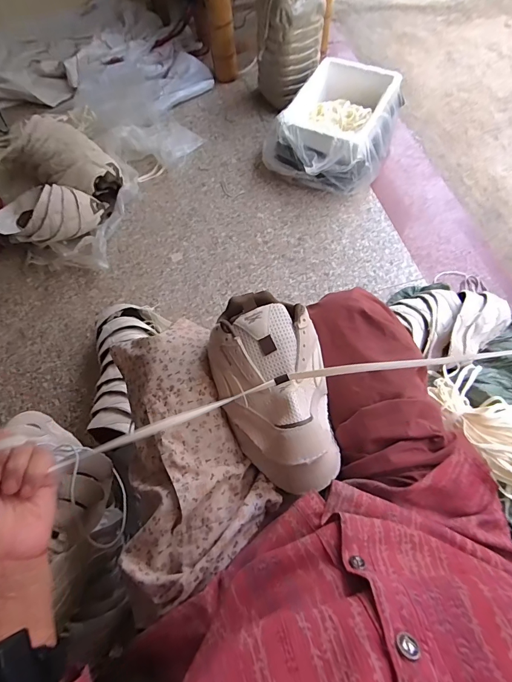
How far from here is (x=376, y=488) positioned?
0.36m

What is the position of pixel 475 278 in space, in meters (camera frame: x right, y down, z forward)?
(0.578, -0.165, 0.947)

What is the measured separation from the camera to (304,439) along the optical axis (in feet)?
1.17

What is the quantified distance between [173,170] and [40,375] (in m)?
0.76

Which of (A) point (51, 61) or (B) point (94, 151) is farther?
(A) point (51, 61)

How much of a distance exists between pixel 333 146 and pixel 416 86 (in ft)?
2.34

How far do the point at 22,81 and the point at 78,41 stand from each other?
12.51 inches

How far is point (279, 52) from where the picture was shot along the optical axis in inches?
43.77

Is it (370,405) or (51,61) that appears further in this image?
(51,61)

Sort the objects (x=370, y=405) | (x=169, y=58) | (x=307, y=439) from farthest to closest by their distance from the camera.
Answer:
(x=169, y=58), (x=370, y=405), (x=307, y=439)

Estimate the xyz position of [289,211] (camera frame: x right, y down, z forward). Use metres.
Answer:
(0.101, -0.390, 1.080)

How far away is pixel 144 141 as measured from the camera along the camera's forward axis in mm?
1170

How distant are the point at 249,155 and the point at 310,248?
436 millimetres

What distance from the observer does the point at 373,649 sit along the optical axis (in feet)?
0.64

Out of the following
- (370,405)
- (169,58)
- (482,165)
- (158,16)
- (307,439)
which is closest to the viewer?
(307,439)

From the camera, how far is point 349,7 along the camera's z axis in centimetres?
158.9

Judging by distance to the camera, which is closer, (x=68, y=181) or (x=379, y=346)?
(x=379, y=346)

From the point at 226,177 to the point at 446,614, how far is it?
3.908 feet

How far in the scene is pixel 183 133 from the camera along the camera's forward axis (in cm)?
118.4

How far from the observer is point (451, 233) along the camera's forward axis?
3.379 feet

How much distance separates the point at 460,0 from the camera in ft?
5.71

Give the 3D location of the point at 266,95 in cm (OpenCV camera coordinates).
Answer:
(3.8, -87.8, 128.6)

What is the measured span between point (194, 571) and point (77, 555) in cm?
30.9
